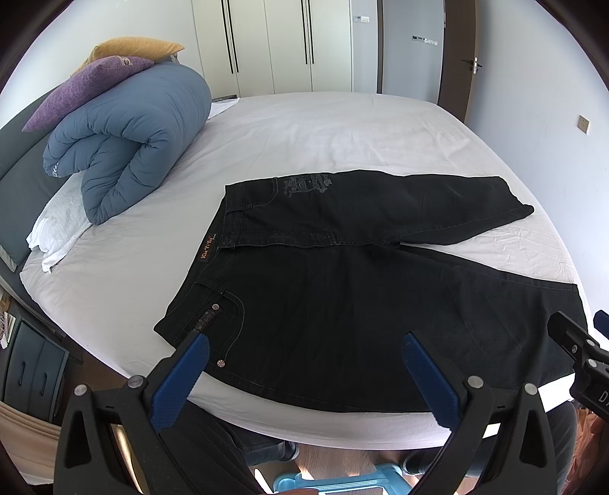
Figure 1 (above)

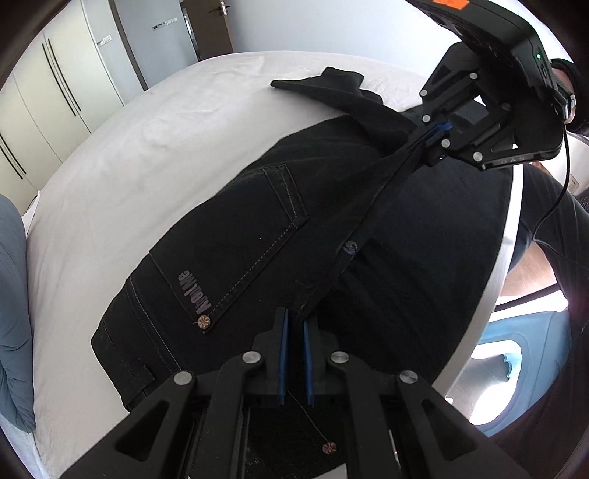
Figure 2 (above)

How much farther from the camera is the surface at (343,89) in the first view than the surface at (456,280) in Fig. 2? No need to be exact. 198 centimetres
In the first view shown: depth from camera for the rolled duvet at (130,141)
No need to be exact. 44 centimetres
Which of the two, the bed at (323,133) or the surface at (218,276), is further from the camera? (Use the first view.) the bed at (323,133)
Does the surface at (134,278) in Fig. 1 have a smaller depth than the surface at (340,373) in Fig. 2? no
